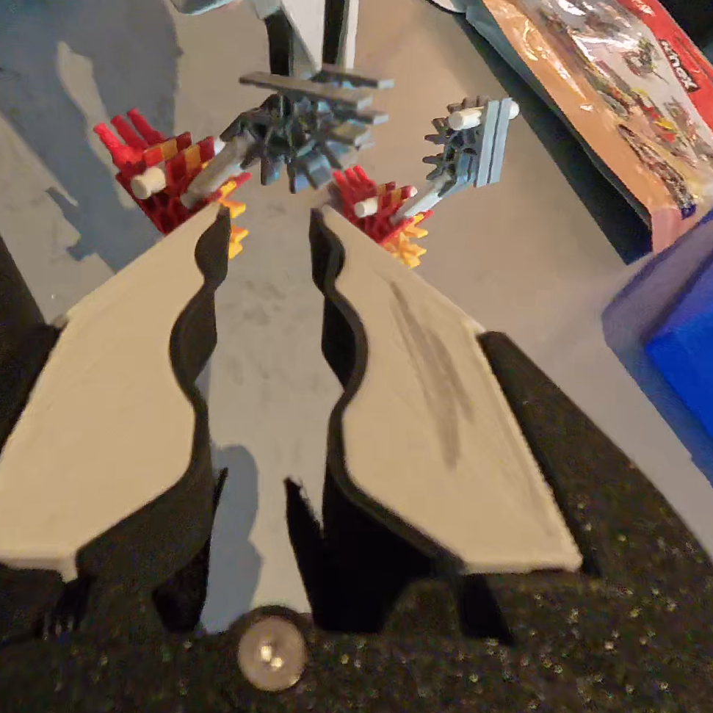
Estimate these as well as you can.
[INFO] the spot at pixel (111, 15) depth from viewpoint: 21cm
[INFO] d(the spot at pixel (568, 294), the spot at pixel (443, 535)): 26cm
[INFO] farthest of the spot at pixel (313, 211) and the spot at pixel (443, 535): the spot at pixel (313, 211)
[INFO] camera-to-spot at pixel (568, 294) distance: 31cm
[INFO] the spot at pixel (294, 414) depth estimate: 20cm
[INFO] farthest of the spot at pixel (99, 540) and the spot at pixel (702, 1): the spot at pixel (702, 1)
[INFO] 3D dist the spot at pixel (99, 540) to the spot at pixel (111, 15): 22cm
